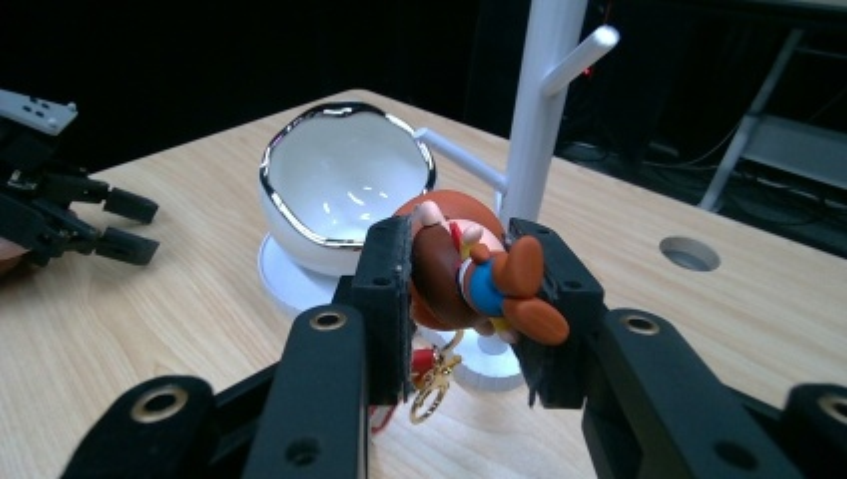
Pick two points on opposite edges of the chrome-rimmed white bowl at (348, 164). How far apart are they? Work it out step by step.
Actual span ≈ 12.8 cm
Edge pixels: (278, 243), (395, 117)
Span in pixels = √((395 - 278)² + (243 - 117)²) = 172 px
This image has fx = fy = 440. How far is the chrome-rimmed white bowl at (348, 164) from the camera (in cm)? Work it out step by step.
Depth = focal length × actual span / span in pixels = 440 × 12.8 / 172 = 32.7 cm
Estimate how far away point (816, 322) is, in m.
0.326
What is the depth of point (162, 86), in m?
0.859
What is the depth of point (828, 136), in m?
1.250
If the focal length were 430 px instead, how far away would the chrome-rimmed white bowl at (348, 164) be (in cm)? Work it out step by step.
Depth = focal length × actual span / span in pixels = 430 × 12.8 / 172 = 32.0 cm
